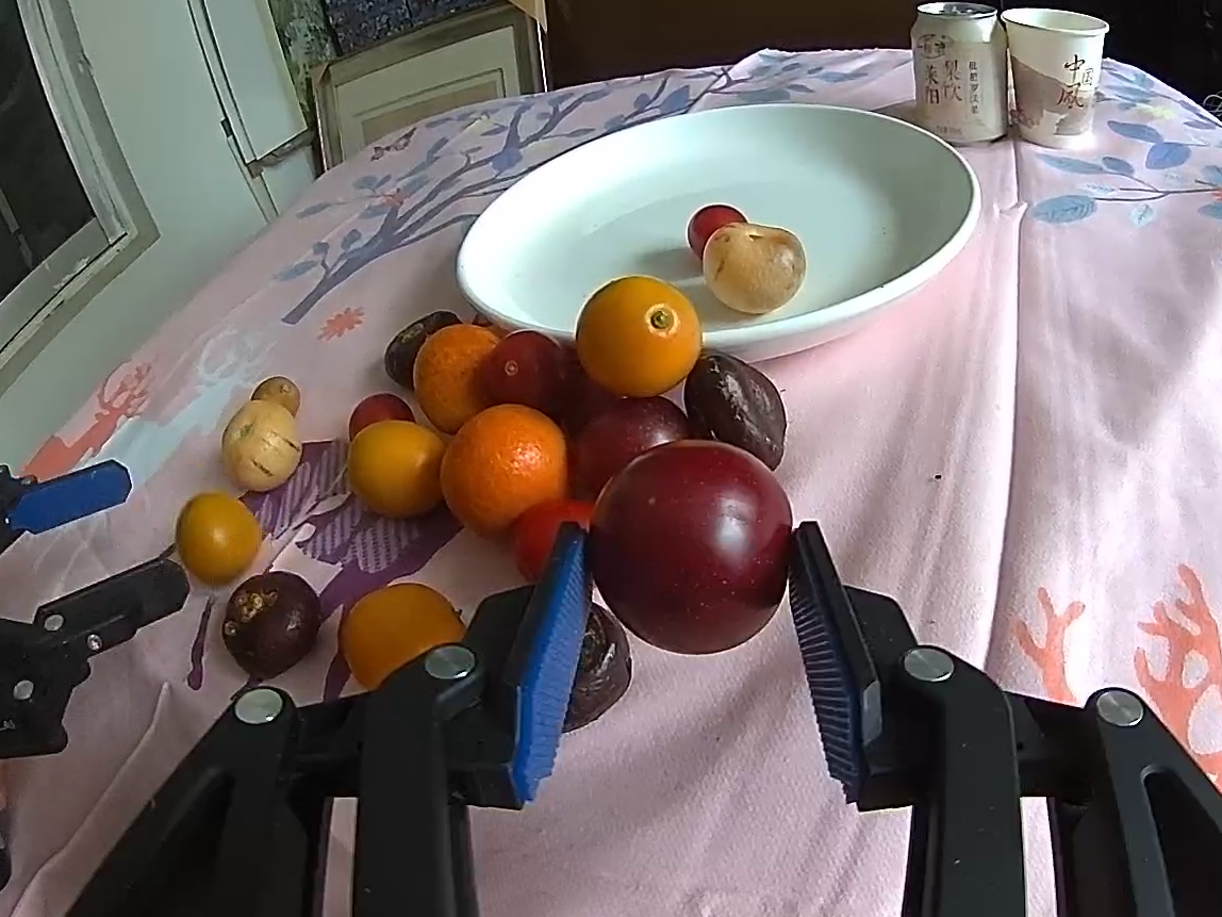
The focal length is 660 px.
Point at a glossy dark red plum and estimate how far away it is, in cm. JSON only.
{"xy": [696, 521], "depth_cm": 11.3}
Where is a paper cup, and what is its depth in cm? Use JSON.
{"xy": [1051, 45], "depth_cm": 31.4}
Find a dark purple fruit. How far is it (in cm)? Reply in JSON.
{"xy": [270, 626], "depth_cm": 17.2}
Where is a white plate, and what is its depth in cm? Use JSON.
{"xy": [879, 203], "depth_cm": 32.8}
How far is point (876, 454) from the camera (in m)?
0.208
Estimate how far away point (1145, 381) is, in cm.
19.7
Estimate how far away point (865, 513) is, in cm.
19.1
